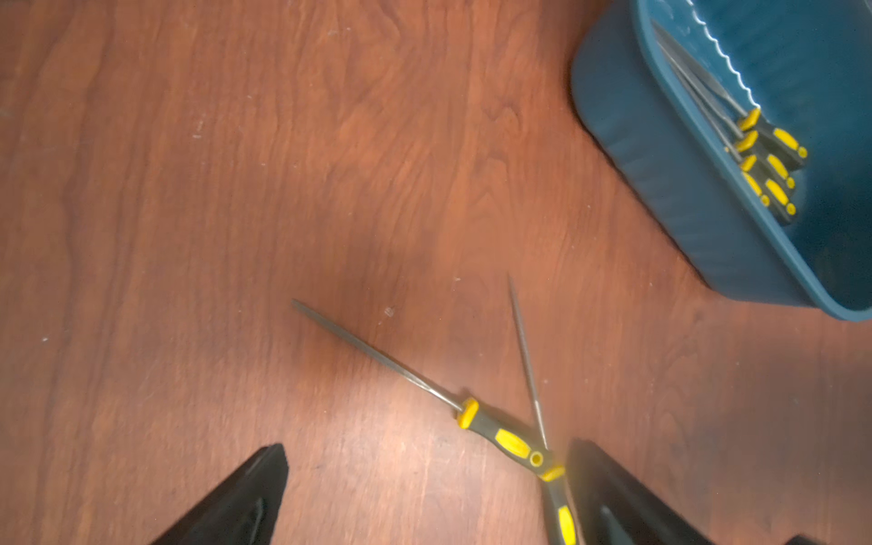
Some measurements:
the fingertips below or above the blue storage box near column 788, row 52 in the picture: below
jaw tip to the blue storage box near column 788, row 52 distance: 35.9 cm
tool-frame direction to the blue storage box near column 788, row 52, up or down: up
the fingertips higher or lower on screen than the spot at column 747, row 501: higher
